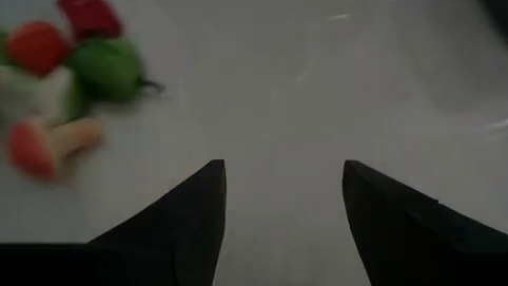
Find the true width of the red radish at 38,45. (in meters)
~0.024 m
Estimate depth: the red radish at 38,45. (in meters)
~0.159 m
